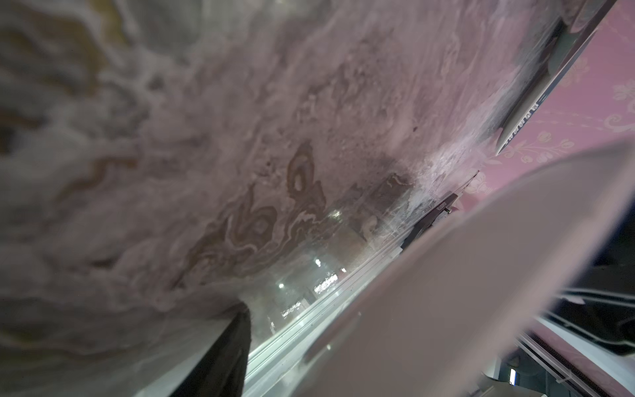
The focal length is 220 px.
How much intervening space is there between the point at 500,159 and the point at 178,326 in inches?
29.12

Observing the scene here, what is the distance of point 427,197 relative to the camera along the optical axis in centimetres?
26.0

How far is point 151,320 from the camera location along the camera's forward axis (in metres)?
0.06

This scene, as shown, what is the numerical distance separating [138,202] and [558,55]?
343 millimetres

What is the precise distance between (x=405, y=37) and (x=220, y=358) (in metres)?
0.10

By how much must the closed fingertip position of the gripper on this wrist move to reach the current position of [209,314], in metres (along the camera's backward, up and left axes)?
(0.019, 0.012, 0.037)

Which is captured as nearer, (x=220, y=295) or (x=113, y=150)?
(x=113, y=150)

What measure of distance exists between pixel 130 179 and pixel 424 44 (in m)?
0.09

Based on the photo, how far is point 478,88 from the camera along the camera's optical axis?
0.471ft

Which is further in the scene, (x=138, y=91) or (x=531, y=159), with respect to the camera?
(x=531, y=159)

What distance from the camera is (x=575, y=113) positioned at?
47.4cm

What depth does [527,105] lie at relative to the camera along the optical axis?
1.027 ft

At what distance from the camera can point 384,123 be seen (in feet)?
0.28

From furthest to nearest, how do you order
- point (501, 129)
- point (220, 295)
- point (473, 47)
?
point (501, 129), point (473, 47), point (220, 295)

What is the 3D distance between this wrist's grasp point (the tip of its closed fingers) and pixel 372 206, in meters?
0.07

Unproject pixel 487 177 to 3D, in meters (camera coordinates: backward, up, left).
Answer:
(-0.605, 0.044, -0.468)

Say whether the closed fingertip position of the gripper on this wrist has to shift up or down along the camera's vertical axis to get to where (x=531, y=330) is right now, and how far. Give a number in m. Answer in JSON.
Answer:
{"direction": "down", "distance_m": 0.297}

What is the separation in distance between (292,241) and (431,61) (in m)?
0.08

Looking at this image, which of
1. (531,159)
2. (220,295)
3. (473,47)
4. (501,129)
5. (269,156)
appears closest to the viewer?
(269,156)

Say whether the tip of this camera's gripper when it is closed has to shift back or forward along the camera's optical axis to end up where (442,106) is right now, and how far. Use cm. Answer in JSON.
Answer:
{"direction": "forward", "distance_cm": 2.2}

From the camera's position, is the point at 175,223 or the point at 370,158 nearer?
the point at 175,223

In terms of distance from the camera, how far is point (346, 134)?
7.1cm

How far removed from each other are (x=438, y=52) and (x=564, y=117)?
65.2cm

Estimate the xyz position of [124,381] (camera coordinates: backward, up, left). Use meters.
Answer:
(-0.066, -0.052, 0.056)

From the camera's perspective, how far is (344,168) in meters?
0.08

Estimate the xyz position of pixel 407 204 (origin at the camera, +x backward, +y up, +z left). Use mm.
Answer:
(-204, -8, -84)

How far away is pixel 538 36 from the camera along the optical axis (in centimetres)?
17.4
